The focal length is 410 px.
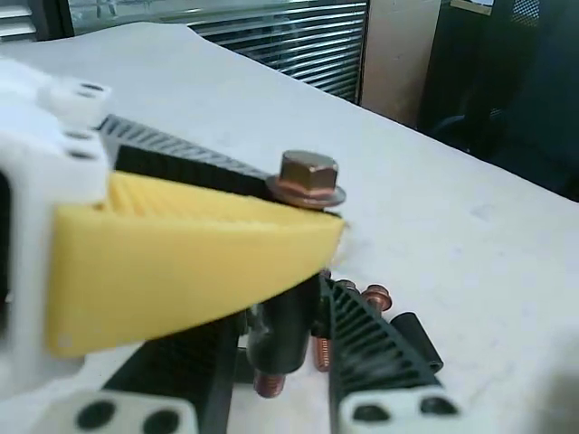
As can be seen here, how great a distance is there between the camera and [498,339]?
268 mm

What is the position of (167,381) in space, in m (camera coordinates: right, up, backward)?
(-0.026, -0.033, -0.083)

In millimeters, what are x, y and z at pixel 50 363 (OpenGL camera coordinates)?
(-41, -24, -68)

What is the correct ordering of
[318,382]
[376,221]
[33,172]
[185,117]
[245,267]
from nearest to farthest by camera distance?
[33,172] → [245,267] → [318,382] → [376,221] → [185,117]

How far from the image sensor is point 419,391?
7.9cm

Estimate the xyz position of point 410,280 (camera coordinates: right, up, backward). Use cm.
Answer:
(8.3, -4.6, -29.8)

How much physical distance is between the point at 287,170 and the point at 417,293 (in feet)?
0.675

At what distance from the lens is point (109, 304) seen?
0.068 m

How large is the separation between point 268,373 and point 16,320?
3.16 inches

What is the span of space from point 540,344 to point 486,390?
61 millimetres

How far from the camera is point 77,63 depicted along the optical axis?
559mm

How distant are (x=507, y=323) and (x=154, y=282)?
0.275 metres

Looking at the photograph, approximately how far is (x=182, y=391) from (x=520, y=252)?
331 mm

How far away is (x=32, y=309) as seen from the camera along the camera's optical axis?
6.5 centimetres

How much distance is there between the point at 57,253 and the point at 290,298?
64mm

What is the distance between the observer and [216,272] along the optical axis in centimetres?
8.1

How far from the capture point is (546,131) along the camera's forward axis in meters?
0.569

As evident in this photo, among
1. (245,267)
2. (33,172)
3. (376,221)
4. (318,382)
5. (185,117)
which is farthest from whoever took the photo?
(185,117)

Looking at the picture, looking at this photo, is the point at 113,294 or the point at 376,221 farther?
the point at 376,221

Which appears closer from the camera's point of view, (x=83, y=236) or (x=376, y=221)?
(x=83, y=236)

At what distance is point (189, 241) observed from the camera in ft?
0.245

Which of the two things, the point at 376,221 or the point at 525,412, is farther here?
the point at 376,221

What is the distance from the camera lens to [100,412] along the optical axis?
0.073 metres
